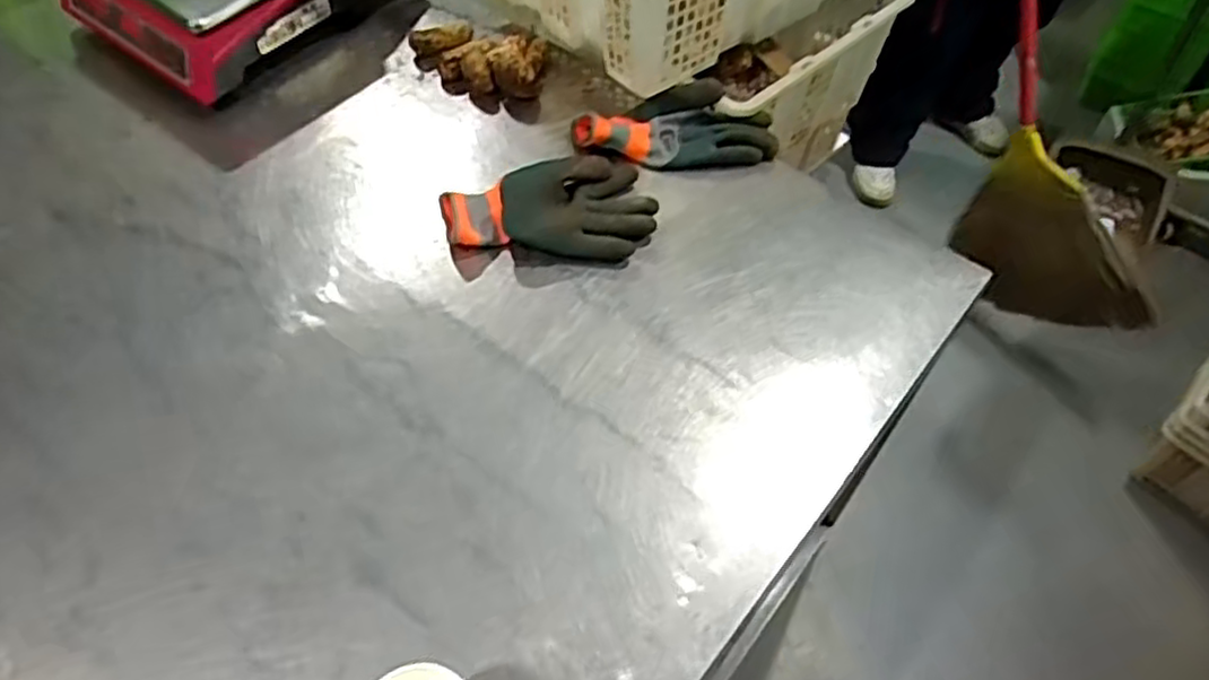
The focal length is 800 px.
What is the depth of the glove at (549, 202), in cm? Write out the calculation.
Edges: (438, 200), (657, 224)
Actual size ≈ 21.3 cm
Size in the image = √((657 - 438)² + (224 - 200)²) = 220 px
Depth = focal length · actual size / size in the image = 800 · 21.3 / 220 = 77.5 cm
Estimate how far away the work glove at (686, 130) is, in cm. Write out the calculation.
Edges: (570, 132), (770, 119)
Actual size ≈ 21.1 cm
Size in the image = √((770 - 570)² + (132 - 119)²) = 200 px
Depth = focal length · actual size / size in the image = 800 · 21.1 / 200 = 84.4 cm
